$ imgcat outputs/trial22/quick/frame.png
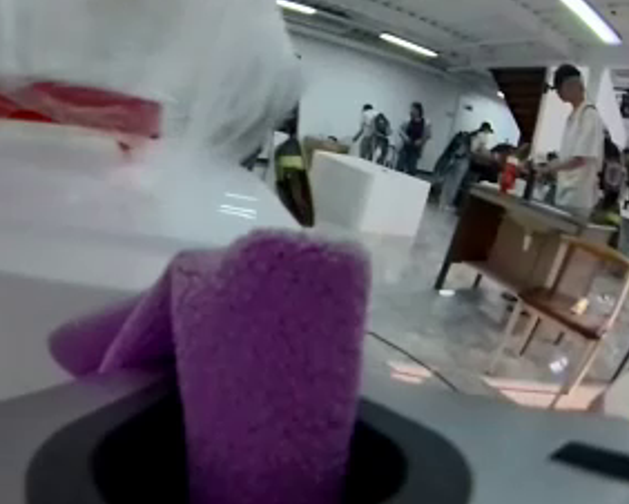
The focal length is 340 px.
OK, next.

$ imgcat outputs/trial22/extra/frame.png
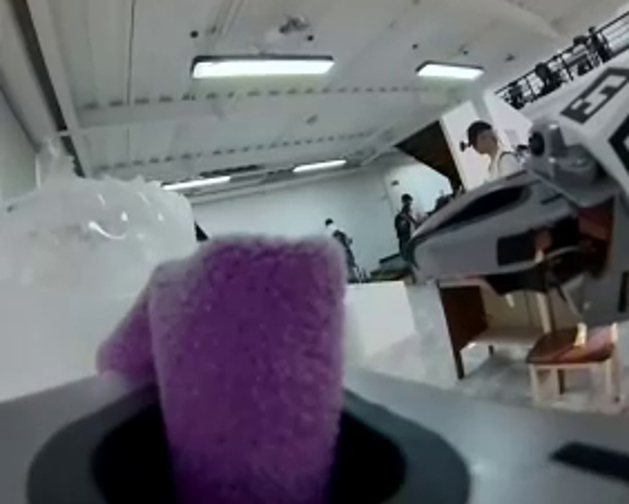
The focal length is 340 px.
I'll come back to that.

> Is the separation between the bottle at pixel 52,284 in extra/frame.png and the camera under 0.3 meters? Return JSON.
{"result": true}
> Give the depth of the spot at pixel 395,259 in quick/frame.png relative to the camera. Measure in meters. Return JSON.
{"result_m": 2.65}
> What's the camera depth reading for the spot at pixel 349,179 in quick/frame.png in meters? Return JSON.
{"result_m": 3.21}
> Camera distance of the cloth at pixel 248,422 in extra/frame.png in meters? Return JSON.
{"result_m": 0.07}
